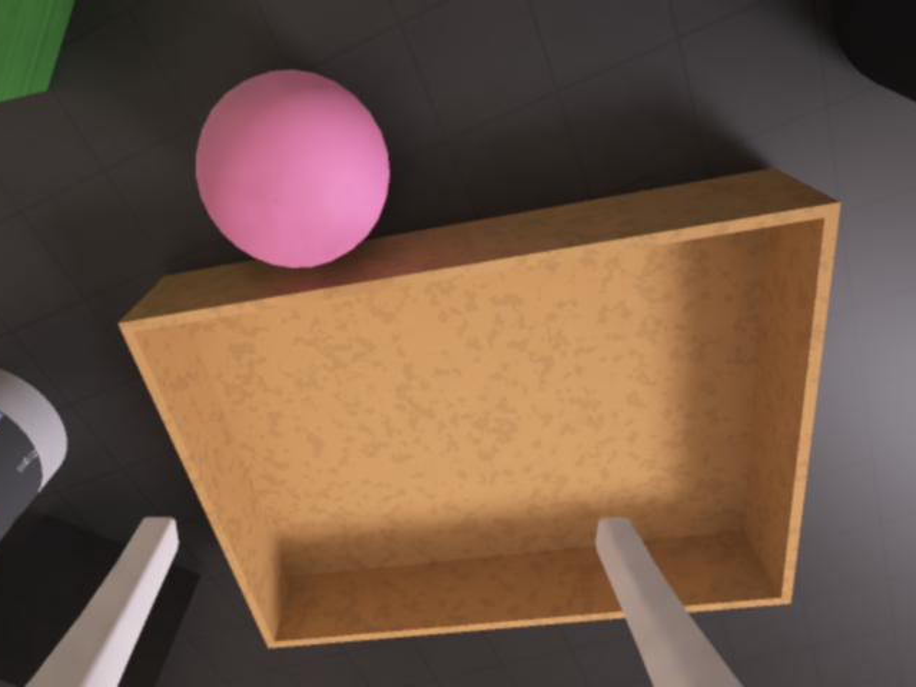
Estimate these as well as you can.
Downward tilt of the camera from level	61 degrees
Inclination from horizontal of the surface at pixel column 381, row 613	90 degrees
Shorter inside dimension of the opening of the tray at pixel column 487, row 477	11.9 cm
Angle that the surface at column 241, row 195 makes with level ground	20 degrees
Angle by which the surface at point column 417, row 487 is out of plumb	90 degrees
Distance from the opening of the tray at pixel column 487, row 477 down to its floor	2.7 cm
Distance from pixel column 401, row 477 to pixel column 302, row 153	12.0 cm
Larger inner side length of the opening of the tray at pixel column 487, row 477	16.0 cm
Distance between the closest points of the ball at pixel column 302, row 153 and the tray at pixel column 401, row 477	0.4 cm
